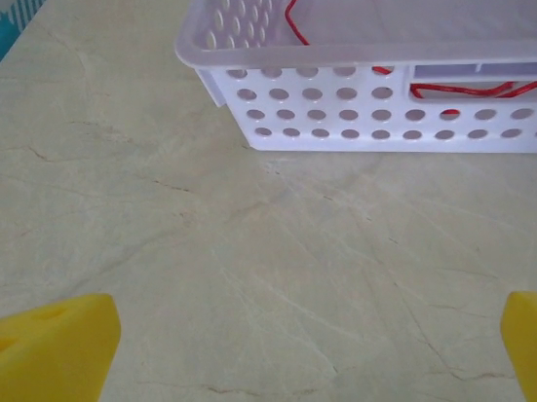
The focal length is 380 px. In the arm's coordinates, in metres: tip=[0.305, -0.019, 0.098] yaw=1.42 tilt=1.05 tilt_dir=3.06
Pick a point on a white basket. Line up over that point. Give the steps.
White basket: pixel (295, 97)
Spot straight below the gripper: (331, 361)
Offset right in the picture ~ -0.009 m
Offset up in the picture ~ 0.099 m
Picture right, in the arm's axes = (cos(yaw), sin(yaw)) = (cos(1.42), sin(1.42)) = (0.150, 0.989)
Picture up, in the arm's axes = (-sin(yaw), cos(yaw)) = (-0.989, 0.150)
Move = offset right * picture right + offset up * picture up = -0.009 * (0.150, 0.989) + 0.099 * (-0.989, 0.150) = (-0.099, 0.006) m
Target = tip + move = (0.305, -0.019) + (-0.099, 0.006) = (0.206, -0.013) m
Length of the move = sqrt((-0.099)**2 + 0.006**2) = 0.099 m
Lined up before the move (within 0.02 m)? 0.099 >= 0.02, so no
